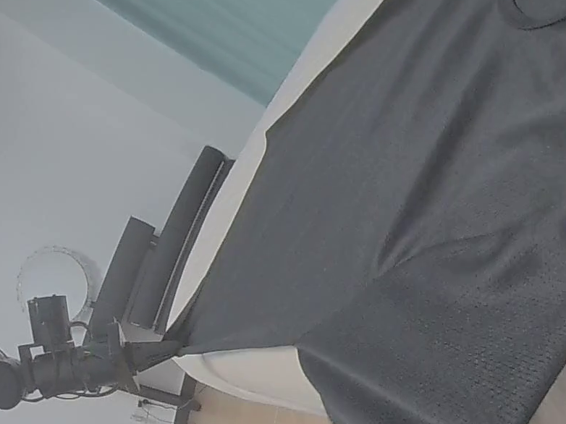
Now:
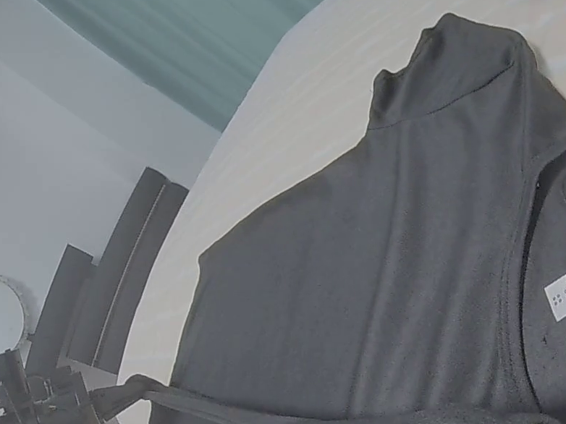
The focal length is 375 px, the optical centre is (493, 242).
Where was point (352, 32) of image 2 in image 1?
out of view
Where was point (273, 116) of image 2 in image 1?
[317, 56]
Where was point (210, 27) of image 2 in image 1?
[258, 8]
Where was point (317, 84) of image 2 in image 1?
[356, 19]
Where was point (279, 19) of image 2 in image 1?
out of view
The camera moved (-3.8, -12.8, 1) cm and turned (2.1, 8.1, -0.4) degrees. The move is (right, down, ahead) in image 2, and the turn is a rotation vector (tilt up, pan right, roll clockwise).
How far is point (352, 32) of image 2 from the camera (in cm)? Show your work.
Match in image 1: out of view, so can't triangulate
Estimated depth ≈ 64.4 cm
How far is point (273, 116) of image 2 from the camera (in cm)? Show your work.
Match in image 1: (317, 56)
Lens distortion: too large to triangulate
Estimated depth ≈ 66.2 cm
